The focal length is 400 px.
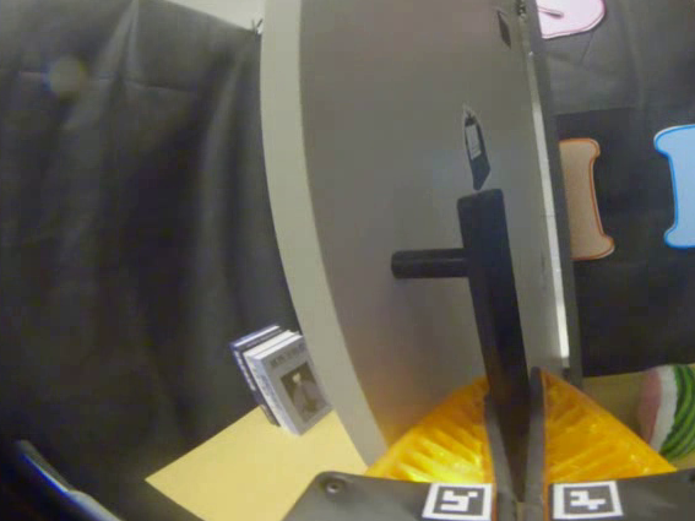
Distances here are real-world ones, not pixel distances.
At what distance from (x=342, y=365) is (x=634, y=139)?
54.3 cm

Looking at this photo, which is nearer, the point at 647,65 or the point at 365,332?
the point at 365,332

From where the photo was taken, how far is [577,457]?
0.258ft

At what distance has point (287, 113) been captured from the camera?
3.68 inches

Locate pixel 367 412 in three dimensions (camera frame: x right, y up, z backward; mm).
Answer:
(2, -50, -110)

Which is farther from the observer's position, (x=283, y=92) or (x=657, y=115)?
(x=657, y=115)

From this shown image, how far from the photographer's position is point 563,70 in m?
0.46

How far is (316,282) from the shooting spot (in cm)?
10.2

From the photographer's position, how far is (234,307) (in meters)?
0.94

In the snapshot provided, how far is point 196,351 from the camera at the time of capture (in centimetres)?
86.3

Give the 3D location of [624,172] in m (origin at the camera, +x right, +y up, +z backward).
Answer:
(0.374, 0.139, -0.443)

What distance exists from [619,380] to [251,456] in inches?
24.24

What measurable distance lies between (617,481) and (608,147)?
0.55 meters

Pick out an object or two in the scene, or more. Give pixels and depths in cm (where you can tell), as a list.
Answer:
- shoe cabinet door (389,126)
- watermelon-slice toy (687,410): 28.6 cm
- black bar handle (484,272)
- small white box (286,376): 62.0 cm
- yellow tabletop (254,475)

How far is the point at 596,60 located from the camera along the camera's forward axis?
0.42m

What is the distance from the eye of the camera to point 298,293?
0.350ft

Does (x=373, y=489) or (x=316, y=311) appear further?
(x=316, y=311)

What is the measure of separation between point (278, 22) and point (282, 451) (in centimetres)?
65.6
